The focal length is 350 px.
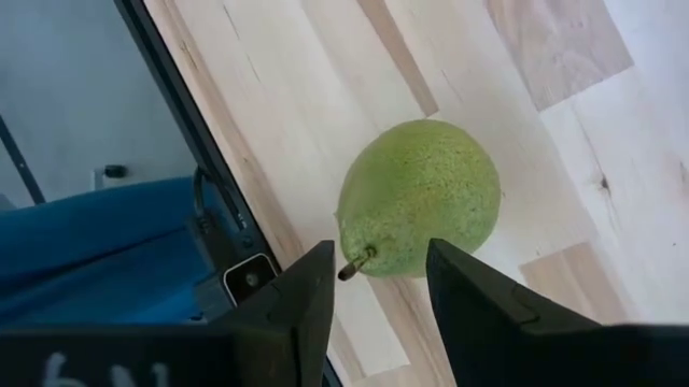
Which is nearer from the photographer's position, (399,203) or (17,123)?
(399,203)

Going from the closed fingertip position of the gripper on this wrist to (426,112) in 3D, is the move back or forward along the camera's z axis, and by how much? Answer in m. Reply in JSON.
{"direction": "forward", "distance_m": 0.092}

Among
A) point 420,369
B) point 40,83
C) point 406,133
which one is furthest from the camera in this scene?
point 40,83

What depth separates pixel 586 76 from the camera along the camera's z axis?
0.17 m

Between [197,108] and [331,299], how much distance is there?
0.678 feet

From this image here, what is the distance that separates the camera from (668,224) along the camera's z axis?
0.574 feet

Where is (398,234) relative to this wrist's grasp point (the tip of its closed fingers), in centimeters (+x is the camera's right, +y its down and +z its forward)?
(0.7, -0.4, 1.7)

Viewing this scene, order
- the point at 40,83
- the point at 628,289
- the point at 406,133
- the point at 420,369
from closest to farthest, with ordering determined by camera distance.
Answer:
the point at 406,133, the point at 628,289, the point at 420,369, the point at 40,83

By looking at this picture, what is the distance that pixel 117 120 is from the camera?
3.975 feet

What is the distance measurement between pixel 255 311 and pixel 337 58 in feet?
0.59

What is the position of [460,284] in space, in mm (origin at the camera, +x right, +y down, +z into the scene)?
(25, 20, 79)

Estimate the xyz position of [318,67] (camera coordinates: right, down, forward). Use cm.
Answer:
(-1.9, -7.9, 21.6)

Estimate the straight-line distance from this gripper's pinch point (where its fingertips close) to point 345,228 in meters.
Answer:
0.03

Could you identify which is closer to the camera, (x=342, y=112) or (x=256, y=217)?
(x=342, y=112)

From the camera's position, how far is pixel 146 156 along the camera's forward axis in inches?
47.12

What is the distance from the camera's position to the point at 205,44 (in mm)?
237

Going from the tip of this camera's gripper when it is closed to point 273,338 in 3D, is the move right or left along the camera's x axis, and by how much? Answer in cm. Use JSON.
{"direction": "left", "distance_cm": 2.2}

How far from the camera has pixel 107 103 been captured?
1214 mm

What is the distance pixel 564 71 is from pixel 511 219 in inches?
3.22

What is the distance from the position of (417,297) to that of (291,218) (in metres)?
0.10

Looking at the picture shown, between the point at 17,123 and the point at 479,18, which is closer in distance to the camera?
the point at 479,18

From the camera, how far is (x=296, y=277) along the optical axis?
0.255ft

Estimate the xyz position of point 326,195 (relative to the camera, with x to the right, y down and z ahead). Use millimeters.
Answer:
(-14, 0, 228)

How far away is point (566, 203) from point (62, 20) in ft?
5.38

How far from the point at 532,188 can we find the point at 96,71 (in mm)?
1477

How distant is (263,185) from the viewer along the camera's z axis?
24.1 centimetres

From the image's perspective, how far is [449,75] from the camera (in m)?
0.19
